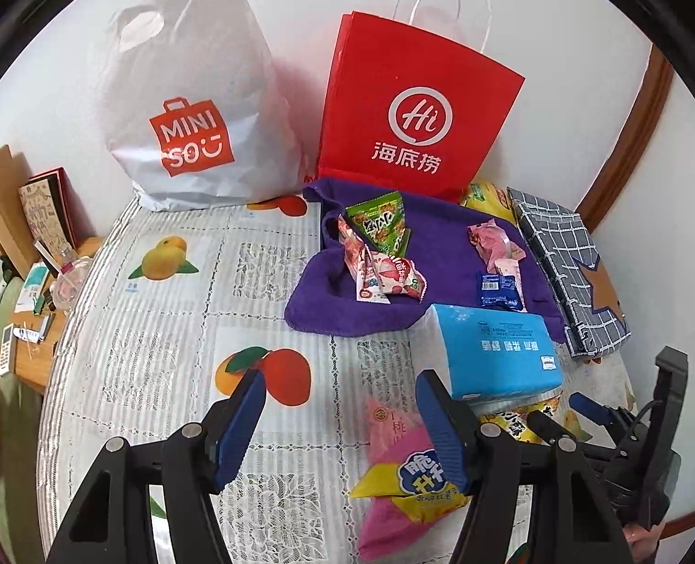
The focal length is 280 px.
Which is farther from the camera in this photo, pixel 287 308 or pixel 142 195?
pixel 142 195

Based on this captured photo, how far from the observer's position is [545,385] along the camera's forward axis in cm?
21.4

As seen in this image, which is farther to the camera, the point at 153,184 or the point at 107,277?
the point at 153,184

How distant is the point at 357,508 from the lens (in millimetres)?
167

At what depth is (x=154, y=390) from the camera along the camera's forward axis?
0.615 feet

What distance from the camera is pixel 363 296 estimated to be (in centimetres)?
27.7

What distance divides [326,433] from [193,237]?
0.866ft

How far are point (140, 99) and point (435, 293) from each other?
40.6 cm

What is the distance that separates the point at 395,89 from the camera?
279mm

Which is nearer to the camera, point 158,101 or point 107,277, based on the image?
point 158,101

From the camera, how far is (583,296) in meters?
0.387

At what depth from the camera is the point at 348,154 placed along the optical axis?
13.90 inches

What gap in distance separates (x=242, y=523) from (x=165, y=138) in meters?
0.386

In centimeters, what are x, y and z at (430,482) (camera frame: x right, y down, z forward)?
(5.3, 12.3, 13.8)

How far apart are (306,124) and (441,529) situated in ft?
1.794

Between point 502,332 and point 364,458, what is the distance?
0.545 ft

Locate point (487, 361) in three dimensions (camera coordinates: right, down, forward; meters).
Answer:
(0.118, 0.065, 0.211)

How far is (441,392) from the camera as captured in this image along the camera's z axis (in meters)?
0.093

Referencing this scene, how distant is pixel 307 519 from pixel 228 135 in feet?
1.209

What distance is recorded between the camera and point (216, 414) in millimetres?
77

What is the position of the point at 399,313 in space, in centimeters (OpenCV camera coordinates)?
(4.8, 2.9, 25.8)

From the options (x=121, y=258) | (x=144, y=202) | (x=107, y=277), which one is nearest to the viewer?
(x=107, y=277)

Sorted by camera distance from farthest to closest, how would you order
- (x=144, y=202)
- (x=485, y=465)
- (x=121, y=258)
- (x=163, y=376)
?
1. (x=144, y=202)
2. (x=121, y=258)
3. (x=163, y=376)
4. (x=485, y=465)
